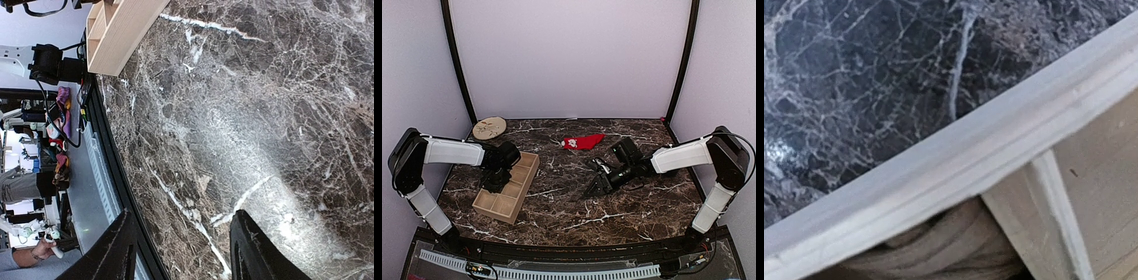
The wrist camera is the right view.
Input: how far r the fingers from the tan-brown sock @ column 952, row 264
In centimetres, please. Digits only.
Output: 2.6
